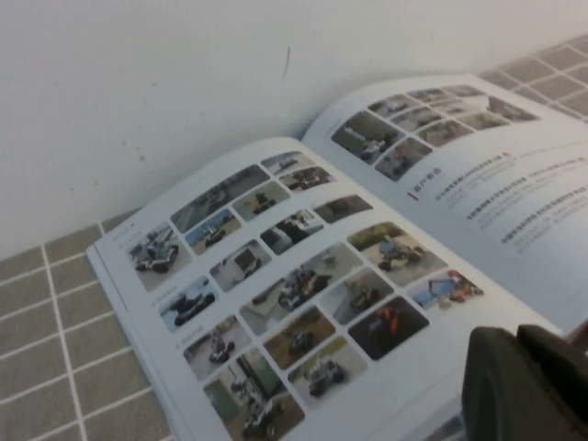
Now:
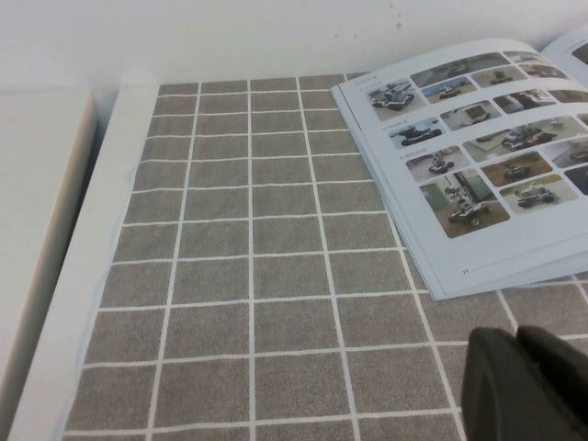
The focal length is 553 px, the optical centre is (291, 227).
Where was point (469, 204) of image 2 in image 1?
[260, 404]
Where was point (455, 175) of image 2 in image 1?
[238, 361]
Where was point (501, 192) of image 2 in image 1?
[289, 378]
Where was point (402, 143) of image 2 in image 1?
[176, 323]
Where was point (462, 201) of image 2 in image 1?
[252, 401]
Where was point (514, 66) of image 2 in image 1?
[274, 181]
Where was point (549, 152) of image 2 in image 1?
[328, 303]
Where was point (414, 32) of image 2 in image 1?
[163, 159]
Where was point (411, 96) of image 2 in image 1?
[175, 249]
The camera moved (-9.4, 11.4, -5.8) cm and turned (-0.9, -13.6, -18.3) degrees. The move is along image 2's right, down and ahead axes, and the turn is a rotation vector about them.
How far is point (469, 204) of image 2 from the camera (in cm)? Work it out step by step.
In image 1: (260, 404)
Lens distortion: small
Without the rotation = (260, 404) rotated by (0.9, 13.6, 18.3) degrees = (337, 397)
Parallax in y = 397 - 204 = 193 px
Pixels from centre = 397 - 227 = 170 px
Depth = (focal length · move down - pixels from centre · move ahead) / parallax = (553 · 11.4 - 170 · (-5.8)) / 193 = (6304.2 - (-986)) / 193 = 7290.2 / 193 = 37.8 cm
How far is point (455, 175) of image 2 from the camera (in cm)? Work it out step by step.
In image 1: (238, 361)
Lens distortion: small
Without the rotation = (238, 361) rotated by (0.9, 13.6, 18.3) degrees = (330, 349)
Parallax in y = 349 - 175 = 174 px
Pixels from centre = 349 - 227 = 122 px
Depth = (focal length · move down - pixels from centre · move ahead) / parallax = (553 · 11.4 - 122 · (-5.8)) / 174 = (6304.2 - (-707.6)) / 174 = 7011.8 / 174 = 40.3 cm
